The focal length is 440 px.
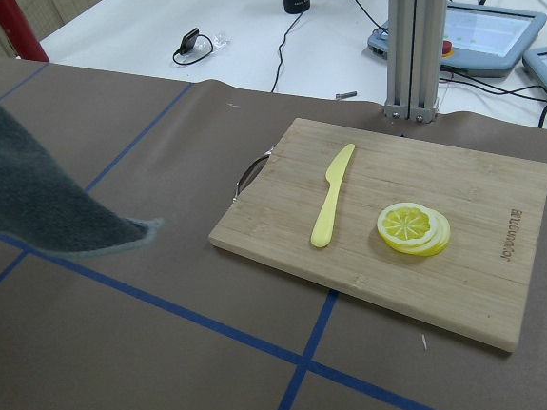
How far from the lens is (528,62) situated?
2.626ft

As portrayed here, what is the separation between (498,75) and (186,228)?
64.0cm

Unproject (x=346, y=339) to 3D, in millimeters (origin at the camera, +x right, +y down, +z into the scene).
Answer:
(69, 127, 416)

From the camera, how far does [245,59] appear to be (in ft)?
3.411

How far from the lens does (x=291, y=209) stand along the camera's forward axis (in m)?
0.520

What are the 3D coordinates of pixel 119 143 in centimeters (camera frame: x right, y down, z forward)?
(-24.7, -9.9, 70.3)

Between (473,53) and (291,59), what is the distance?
381 mm

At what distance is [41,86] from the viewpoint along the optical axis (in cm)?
89.2

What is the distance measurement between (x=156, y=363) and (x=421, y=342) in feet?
0.833

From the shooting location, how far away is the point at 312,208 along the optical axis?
20.26 inches

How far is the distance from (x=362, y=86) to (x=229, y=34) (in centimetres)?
44.2

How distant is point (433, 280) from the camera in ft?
1.399

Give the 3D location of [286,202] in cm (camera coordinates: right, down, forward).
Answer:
(1.6, -0.3, 53.0)

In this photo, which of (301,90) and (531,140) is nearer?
(531,140)

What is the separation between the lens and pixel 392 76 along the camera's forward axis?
1.894 ft

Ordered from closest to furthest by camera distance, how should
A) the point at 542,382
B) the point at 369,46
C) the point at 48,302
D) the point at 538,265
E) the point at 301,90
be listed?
the point at 542,382, the point at 538,265, the point at 48,302, the point at 301,90, the point at 369,46

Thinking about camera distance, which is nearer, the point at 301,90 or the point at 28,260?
the point at 28,260

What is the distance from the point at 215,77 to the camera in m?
1.007

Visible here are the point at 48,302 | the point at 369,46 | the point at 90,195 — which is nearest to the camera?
the point at 48,302

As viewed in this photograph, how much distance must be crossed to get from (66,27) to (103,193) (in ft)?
3.321

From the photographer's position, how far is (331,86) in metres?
0.904

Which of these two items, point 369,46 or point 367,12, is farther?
point 367,12

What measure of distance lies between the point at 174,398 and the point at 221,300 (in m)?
0.106
